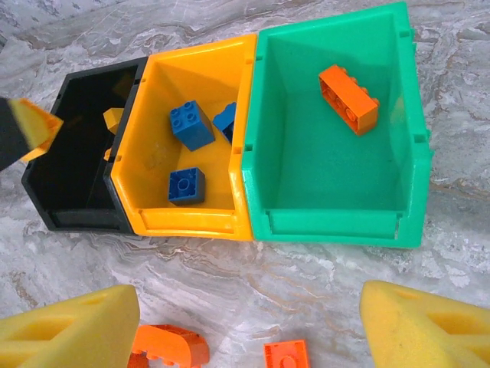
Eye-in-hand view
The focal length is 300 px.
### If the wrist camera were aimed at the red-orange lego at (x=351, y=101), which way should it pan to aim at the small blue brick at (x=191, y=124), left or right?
Left.

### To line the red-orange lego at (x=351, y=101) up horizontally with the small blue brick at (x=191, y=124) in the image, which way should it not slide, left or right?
Right.

